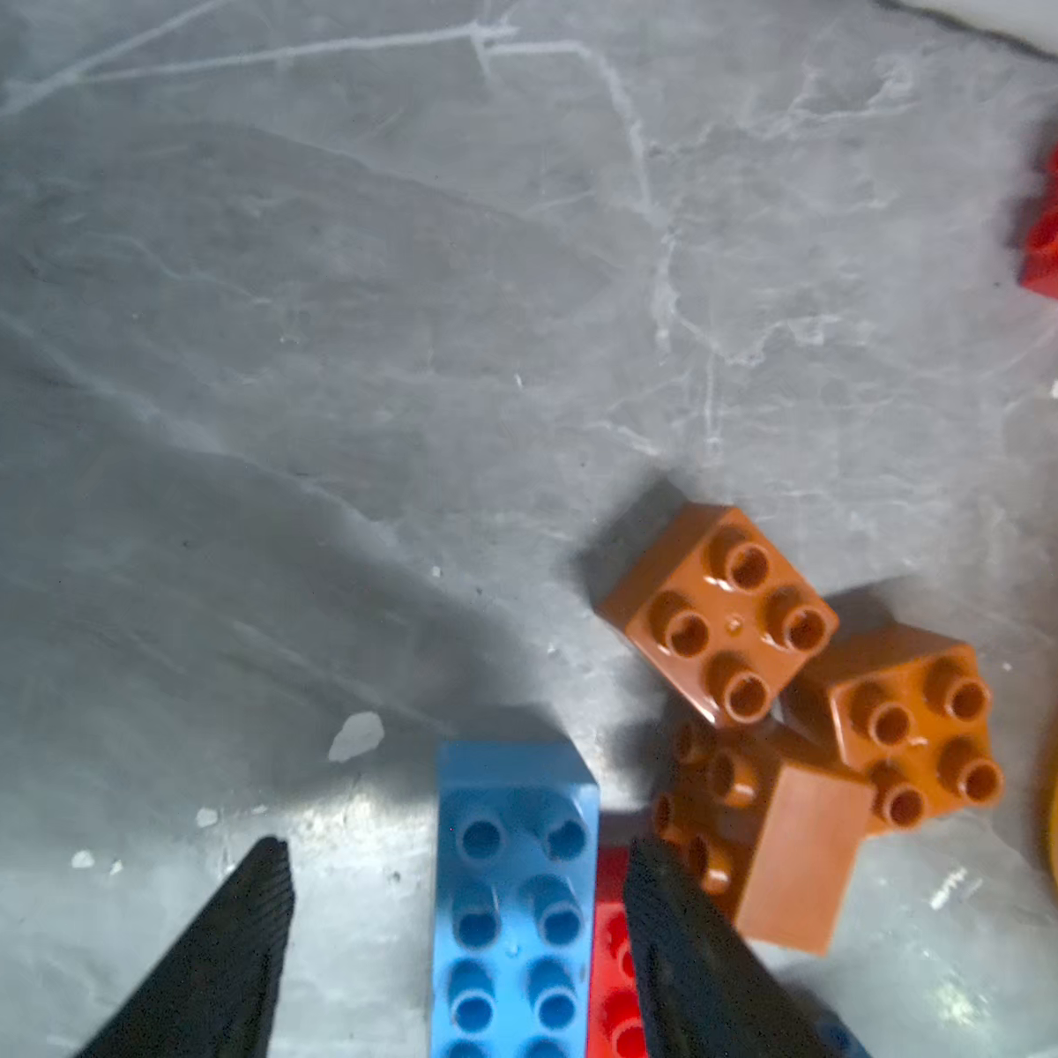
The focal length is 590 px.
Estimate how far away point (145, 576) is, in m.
0.123
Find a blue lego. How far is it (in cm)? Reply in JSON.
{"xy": [518, 791], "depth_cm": 11.1}
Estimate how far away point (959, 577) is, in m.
0.136
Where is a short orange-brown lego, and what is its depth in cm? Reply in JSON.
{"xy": [712, 604], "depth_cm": 11.3}
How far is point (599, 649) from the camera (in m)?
0.131
